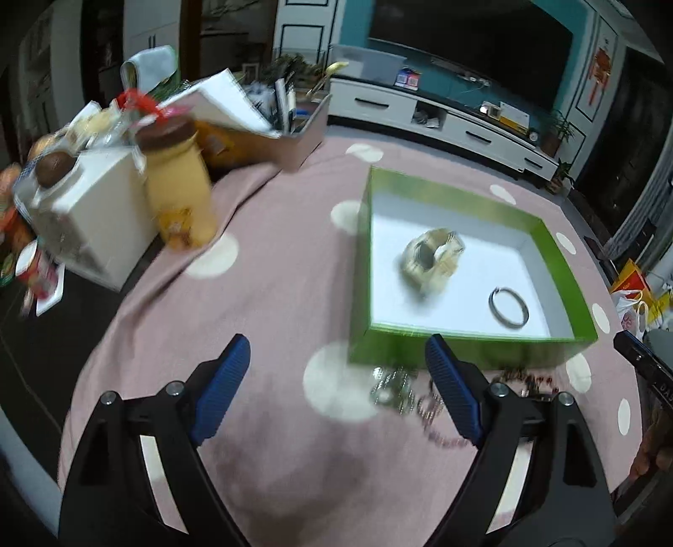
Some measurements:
[request] Nearer to camera: the spot at pixel <535, 174>, or the spot at pixel <334, 217>?
[reply] The spot at pixel <334, 217>.
[request] Nearer to camera: the spot at pixel <491, 242>, or the spot at pixel <351, 303>?
[reply] The spot at pixel <351, 303>.
[request] Nearer to camera: the spot at pixel <449, 446>, or the spot at pixel <402, 88>?
[reply] The spot at pixel <449, 446>.
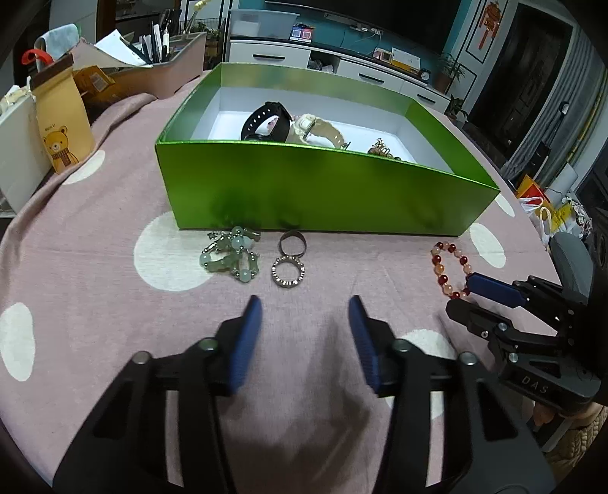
[request] Nearer to camera: the spot at pixel <458, 282>, or the spot at pixel <376, 113>?
[reply] The spot at pixel <458, 282>.
[request] Nearer to camera: the spot at pixel <411, 249>, or the spot at pixel <196, 294>?
[reply] The spot at pixel <196, 294>.
[request] Nearer to camera: the spot at pixel <251, 324>, or the spot at pixel <255, 224>?
[reply] The spot at pixel <251, 324>.
